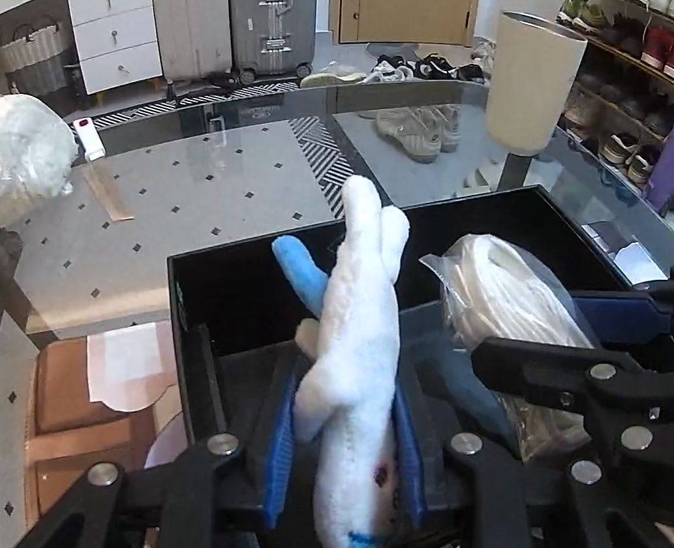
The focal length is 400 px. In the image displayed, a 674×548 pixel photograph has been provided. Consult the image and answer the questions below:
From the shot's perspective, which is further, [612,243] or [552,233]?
[612,243]

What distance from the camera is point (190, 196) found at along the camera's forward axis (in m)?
0.283

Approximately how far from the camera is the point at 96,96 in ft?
4.314

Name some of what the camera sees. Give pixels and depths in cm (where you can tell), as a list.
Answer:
- white plush toy (359, 351): 9.6 cm
- glass table (214, 169)
- beige cylinder (532, 85): 28.3 cm
- open black box (189, 288): 14.3 cm

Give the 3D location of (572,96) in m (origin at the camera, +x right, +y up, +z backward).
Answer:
(1.011, 0.756, -1.387)

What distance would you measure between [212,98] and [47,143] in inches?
49.17

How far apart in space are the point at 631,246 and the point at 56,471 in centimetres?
40.3

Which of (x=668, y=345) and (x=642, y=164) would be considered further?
(x=642, y=164)

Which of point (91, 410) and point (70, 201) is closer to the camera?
point (91, 410)

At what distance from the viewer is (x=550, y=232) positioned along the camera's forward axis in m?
0.171

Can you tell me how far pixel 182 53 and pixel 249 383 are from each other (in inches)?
60.72

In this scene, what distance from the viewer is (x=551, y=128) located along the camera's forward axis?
1.037 feet

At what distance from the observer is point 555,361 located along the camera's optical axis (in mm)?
99

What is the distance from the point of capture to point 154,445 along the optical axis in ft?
0.510

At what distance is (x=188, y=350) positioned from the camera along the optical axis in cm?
12.2

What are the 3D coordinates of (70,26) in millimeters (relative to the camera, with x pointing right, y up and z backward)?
(-1046, 952, -1078)

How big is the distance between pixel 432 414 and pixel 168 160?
0.311 metres

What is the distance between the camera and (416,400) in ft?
0.316
